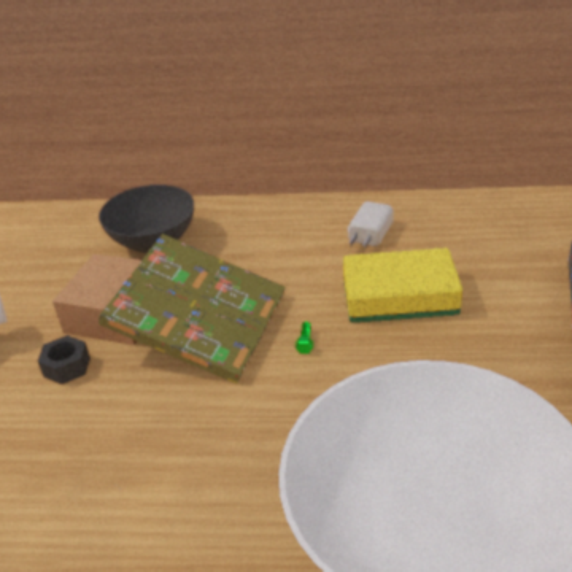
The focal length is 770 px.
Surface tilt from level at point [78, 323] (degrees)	90
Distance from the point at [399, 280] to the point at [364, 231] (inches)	3.6
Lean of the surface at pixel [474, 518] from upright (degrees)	90
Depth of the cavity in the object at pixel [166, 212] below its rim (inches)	1.3
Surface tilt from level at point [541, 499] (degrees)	40
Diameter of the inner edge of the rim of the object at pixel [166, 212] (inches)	3.3
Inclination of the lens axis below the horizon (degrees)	38
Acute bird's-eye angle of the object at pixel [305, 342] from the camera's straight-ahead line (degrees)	9
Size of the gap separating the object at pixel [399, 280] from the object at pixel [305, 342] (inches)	1.2
